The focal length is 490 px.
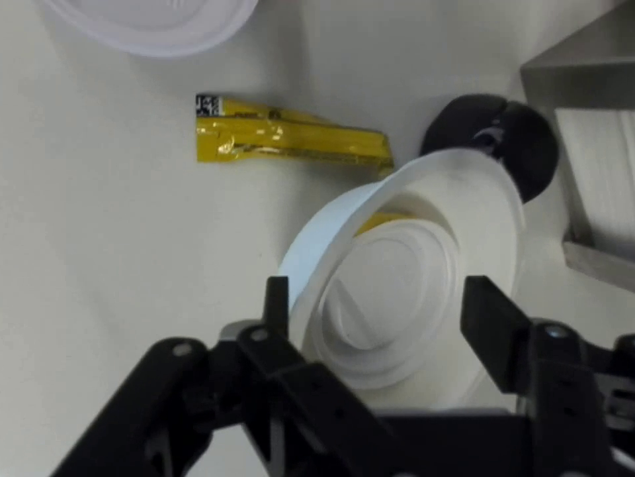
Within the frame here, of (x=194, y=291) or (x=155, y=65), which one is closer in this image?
(x=155, y=65)

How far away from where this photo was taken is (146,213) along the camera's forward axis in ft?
0.740

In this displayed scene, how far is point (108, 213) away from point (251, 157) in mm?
72

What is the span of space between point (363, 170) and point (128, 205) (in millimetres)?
122

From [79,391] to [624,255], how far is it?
308mm

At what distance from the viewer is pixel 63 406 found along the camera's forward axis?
23.5 centimetres

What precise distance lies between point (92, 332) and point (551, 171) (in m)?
0.244

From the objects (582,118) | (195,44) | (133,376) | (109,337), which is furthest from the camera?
(582,118)

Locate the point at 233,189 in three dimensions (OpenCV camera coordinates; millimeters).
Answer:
(-42, -24, 239)

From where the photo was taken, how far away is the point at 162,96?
0.703 feet

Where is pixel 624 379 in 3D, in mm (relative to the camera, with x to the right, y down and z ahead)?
(71, 33, 117)

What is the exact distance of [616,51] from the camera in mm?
239

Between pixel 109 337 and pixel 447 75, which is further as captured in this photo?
pixel 447 75

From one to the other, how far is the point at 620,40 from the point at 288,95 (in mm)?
168

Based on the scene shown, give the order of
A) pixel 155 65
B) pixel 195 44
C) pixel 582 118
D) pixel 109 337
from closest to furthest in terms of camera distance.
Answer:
pixel 195 44, pixel 155 65, pixel 109 337, pixel 582 118

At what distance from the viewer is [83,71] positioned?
19.9 cm

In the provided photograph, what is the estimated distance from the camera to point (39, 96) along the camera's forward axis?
0.640ft

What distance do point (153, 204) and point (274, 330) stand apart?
128mm

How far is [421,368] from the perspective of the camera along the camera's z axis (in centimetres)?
25.7

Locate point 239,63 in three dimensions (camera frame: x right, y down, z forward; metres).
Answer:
(-0.036, -0.081, 0.224)

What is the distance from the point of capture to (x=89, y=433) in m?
0.086

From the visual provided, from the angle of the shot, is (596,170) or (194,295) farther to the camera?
(596,170)

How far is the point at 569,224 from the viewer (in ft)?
1.099
